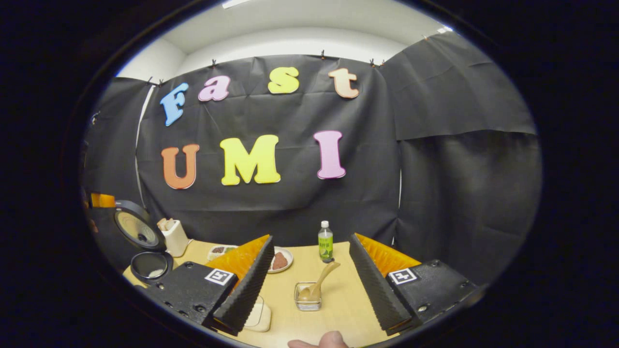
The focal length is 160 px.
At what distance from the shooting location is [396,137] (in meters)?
0.906

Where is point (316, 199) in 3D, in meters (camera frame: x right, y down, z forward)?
(0.036, 0.153, 0.904)

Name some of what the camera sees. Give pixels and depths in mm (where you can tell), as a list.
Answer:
- plate [280,260]: 595 mm
- chopstick holder [308,297]

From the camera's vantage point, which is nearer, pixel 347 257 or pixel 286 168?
pixel 347 257

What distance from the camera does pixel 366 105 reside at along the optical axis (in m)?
0.898

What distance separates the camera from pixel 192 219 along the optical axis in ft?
2.498

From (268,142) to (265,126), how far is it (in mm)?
111

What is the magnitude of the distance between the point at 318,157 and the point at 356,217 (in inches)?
19.09

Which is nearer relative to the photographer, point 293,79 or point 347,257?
point 347,257

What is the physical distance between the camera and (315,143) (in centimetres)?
89.8

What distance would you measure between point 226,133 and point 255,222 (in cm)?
63.4

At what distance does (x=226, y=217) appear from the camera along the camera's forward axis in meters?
0.821

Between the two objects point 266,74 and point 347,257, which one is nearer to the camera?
point 347,257

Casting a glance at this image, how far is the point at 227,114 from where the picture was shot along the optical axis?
797 mm

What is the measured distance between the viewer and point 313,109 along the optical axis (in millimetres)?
886

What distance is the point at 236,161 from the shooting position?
2.751 feet

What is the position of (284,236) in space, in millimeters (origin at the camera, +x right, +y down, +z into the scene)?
(-159, 416, 885)

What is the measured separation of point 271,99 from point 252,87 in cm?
17.7
